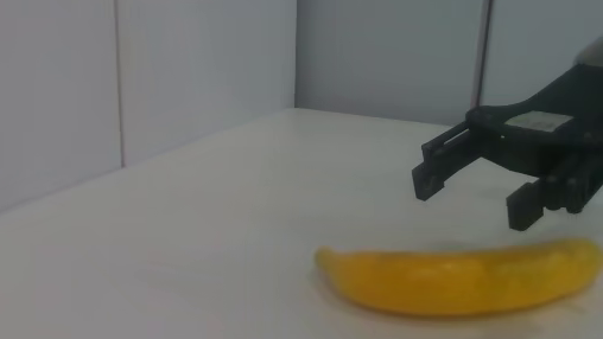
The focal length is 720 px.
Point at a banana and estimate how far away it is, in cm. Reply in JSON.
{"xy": [454, 279], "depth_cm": 42.3}
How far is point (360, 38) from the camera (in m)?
0.972
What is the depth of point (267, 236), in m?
0.551
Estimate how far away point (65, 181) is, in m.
0.658
